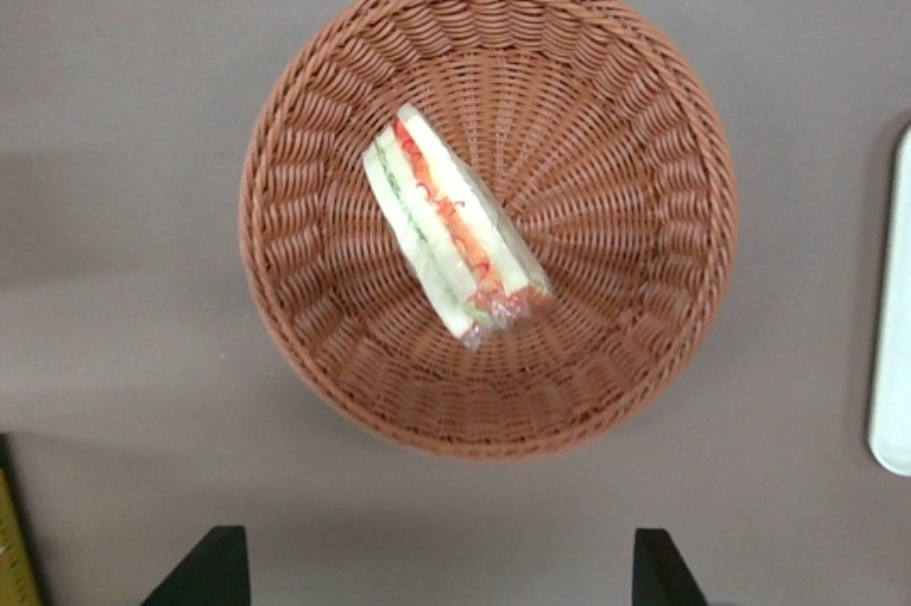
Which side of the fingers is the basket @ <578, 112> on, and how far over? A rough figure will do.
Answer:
right 7 centimeters
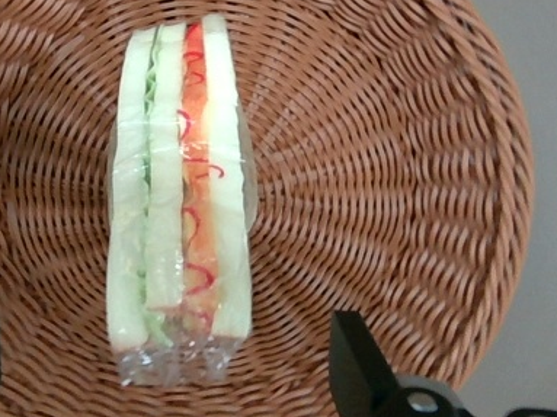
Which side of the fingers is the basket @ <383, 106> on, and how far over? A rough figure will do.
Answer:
right 10 centimeters
